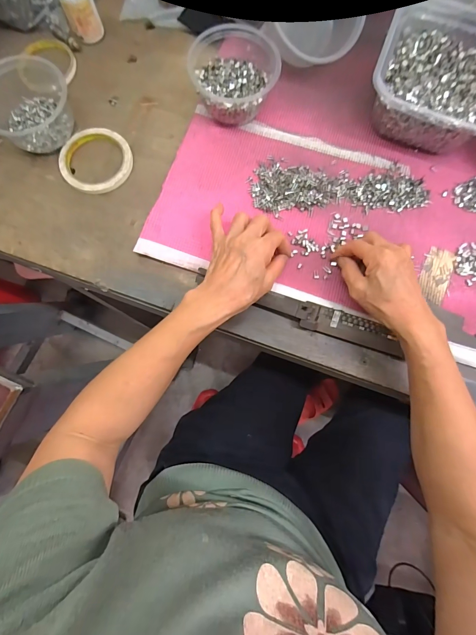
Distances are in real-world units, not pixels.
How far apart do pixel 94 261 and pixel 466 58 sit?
0.569 metres

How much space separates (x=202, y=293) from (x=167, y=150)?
24.5cm

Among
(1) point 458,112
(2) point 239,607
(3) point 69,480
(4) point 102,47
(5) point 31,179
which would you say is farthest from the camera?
(4) point 102,47

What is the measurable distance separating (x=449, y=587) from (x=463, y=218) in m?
0.417

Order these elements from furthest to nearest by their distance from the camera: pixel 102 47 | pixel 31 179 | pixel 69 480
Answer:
pixel 102 47
pixel 31 179
pixel 69 480

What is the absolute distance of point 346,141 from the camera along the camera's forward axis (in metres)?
0.436

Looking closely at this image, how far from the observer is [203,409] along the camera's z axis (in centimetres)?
58.3

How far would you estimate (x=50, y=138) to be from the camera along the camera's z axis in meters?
0.429

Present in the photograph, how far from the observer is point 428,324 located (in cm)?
31.3

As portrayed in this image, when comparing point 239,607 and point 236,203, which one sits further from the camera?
point 236,203

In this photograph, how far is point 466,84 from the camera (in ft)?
1.371

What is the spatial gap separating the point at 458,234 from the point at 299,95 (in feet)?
0.978

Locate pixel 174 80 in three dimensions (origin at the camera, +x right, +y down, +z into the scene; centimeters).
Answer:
(-9.6, -35.8, 46.7)

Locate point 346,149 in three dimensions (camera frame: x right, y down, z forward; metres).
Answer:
(0.153, -0.237, 0.435)

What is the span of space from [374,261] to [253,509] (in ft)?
1.048

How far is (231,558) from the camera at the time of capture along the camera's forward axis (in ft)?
0.846

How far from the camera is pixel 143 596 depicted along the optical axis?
0.202m

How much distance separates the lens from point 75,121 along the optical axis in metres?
0.439

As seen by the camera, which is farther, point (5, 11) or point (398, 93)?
point (5, 11)

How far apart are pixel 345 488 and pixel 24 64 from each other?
816mm

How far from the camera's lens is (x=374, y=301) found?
33.0 cm

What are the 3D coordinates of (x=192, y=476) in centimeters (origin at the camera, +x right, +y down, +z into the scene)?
(-6.6, 22.9, 44.5)

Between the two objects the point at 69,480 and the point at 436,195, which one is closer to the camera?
the point at 69,480
